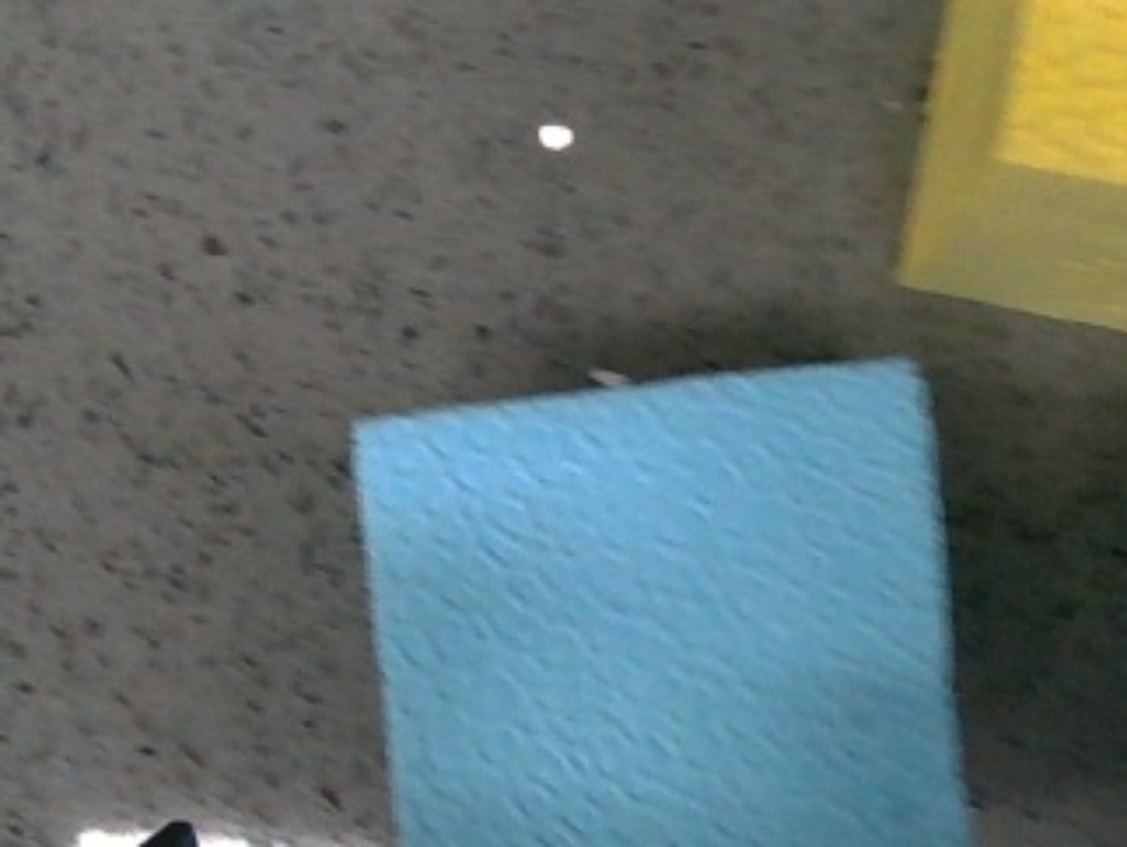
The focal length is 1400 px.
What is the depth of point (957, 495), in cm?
18.8
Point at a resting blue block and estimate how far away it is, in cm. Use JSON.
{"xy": [663, 600], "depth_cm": 12.9}
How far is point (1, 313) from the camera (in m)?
0.20
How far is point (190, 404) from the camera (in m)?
0.19
